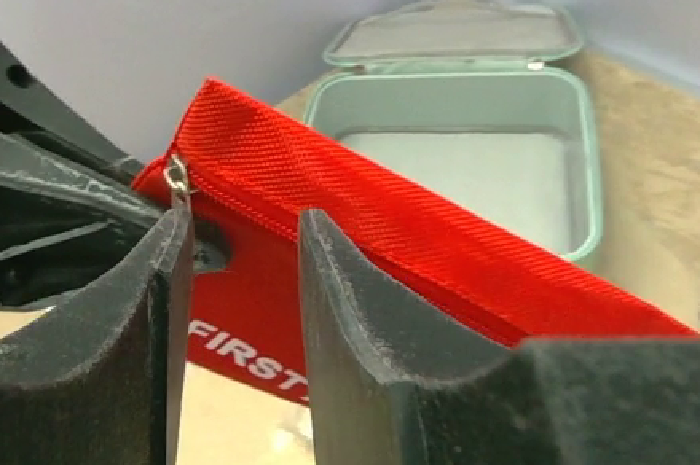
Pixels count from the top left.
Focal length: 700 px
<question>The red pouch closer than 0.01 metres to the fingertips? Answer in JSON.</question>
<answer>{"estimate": false}</answer>
